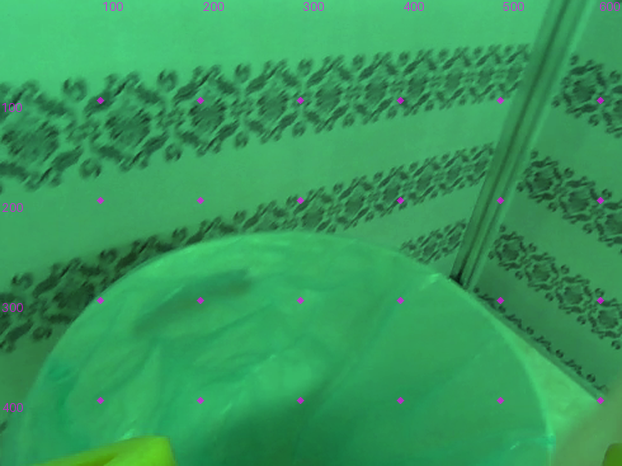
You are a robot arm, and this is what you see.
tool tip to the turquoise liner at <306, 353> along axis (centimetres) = 27.5
